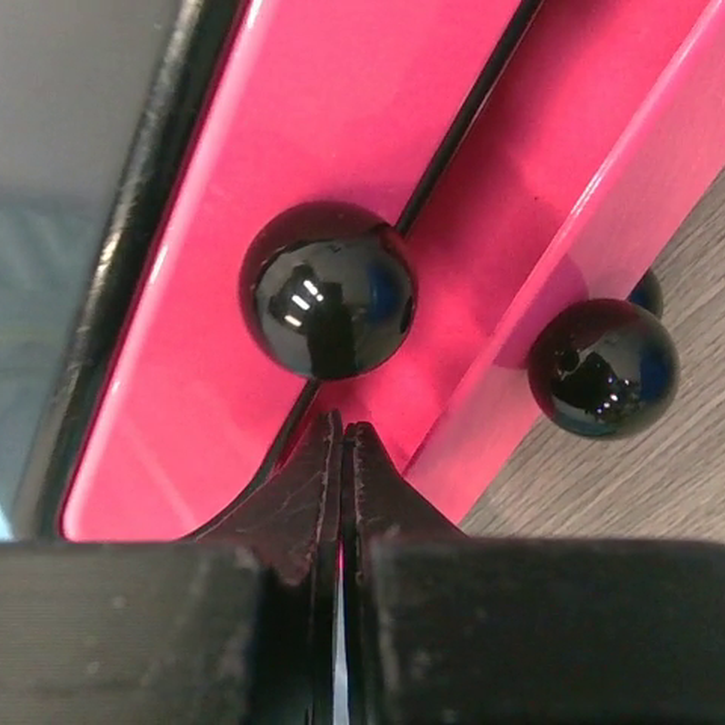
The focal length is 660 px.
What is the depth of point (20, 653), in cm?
3.1
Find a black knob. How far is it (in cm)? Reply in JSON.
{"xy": [328, 283], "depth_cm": 10.2}
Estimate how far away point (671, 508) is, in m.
0.221
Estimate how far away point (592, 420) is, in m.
0.136
